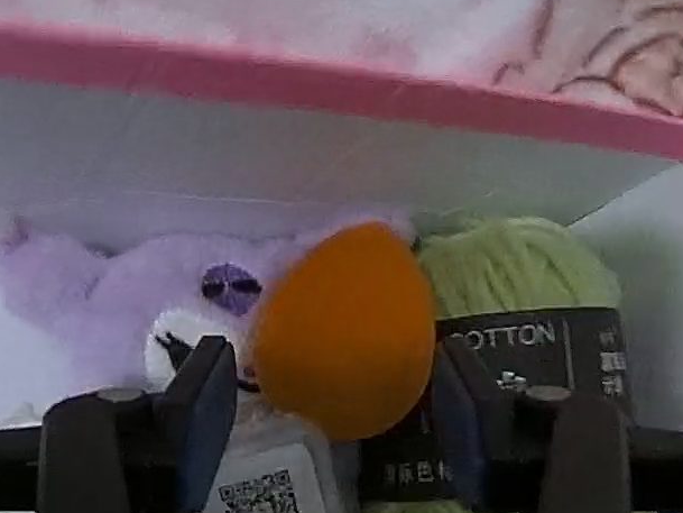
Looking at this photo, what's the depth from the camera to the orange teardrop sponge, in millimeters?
168 millimeters
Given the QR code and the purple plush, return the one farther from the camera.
the purple plush
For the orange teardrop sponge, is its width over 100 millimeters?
nope
